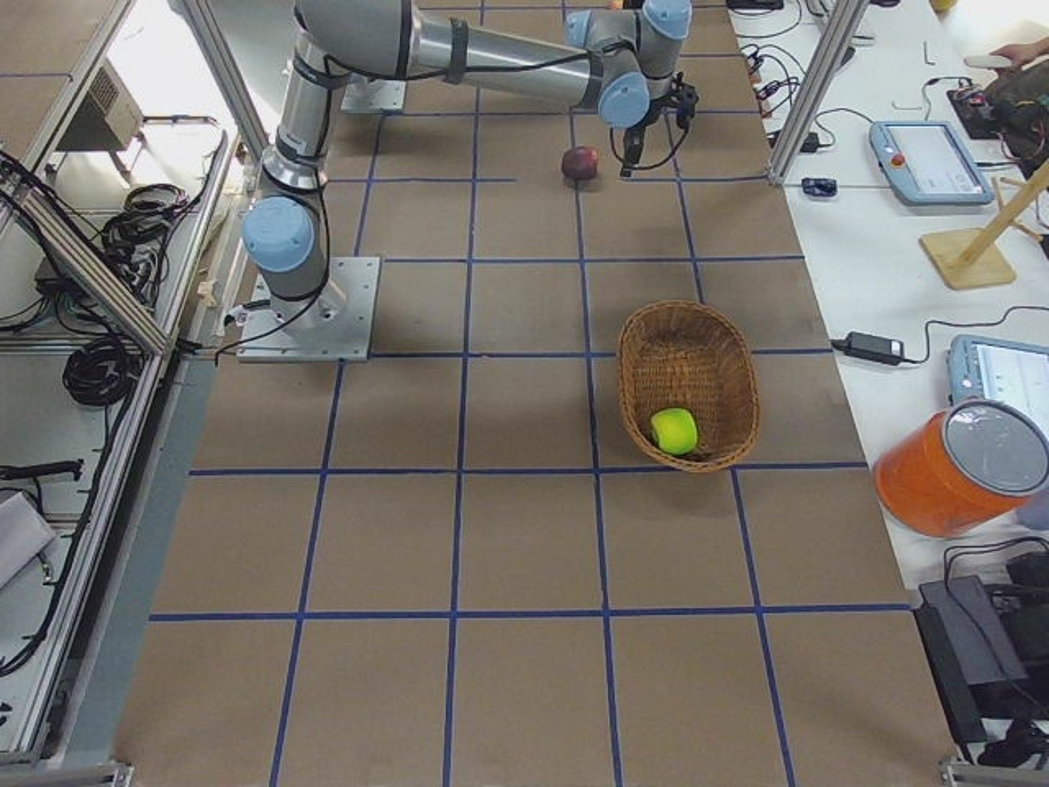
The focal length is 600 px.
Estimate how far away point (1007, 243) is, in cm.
141.0
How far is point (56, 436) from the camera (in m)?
1.821
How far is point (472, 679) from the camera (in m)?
0.899
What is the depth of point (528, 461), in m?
1.072
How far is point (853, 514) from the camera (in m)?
1.017
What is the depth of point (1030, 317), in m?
1.309
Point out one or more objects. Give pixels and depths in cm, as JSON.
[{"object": "green apple", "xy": [674, 430], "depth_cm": 99.8}, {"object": "black power adapter", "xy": [879, 348], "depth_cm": 125.0}, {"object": "wooden stand", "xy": [969, 258], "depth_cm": 136.8}, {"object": "orange bucket", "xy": [953, 469], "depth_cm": 92.6}, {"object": "small blue device", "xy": [812, 186], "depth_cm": 149.3}, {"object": "wicker basket", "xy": [687, 369], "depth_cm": 114.1}]
